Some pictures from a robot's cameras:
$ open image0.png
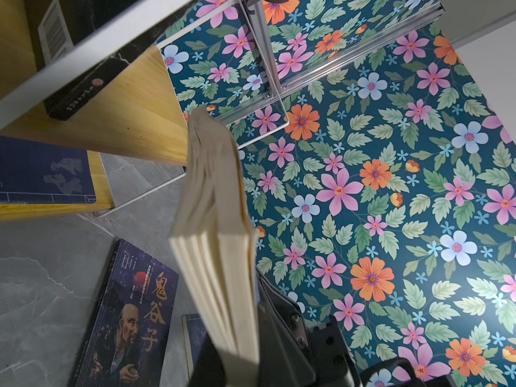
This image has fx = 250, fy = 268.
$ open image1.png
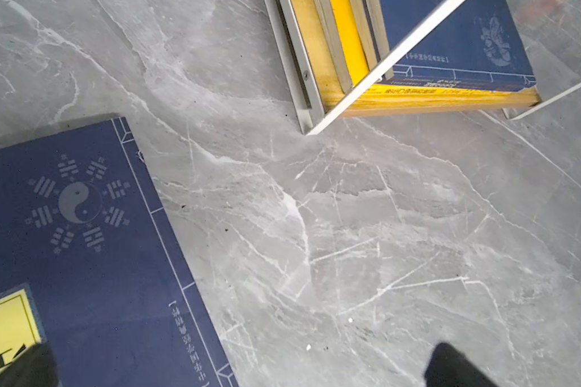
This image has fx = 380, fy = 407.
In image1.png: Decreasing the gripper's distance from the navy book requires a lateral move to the left.
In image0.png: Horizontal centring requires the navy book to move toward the right.
